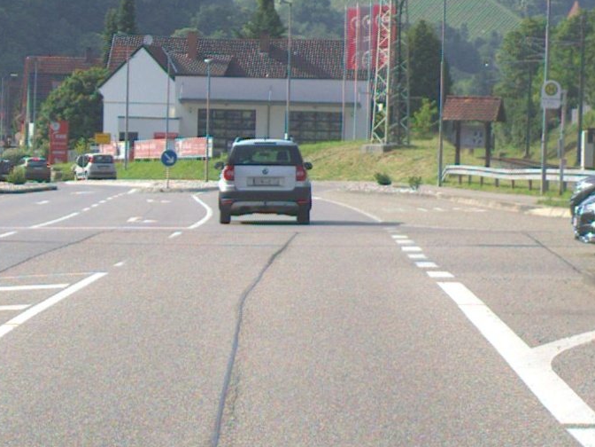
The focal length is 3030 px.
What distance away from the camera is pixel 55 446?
14465 millimetres

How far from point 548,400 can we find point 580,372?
1.96m

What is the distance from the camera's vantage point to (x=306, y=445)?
14674 millimetres

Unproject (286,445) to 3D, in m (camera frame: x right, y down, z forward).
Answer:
(-0.05, 1.06, 14.65)

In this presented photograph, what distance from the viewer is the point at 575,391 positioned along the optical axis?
17.9 m

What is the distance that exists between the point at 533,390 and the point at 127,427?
10.9 ft

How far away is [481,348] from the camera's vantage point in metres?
21.1

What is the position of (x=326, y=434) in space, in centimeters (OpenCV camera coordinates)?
(14, 105, 1522)

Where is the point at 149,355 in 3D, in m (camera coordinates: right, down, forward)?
(-0.99, 0.87, 20.30)

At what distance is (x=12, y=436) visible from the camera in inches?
584

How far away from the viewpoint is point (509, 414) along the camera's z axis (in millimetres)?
16374

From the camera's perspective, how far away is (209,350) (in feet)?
67.7

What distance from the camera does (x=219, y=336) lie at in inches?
877

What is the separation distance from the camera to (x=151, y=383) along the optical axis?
59.7 feet
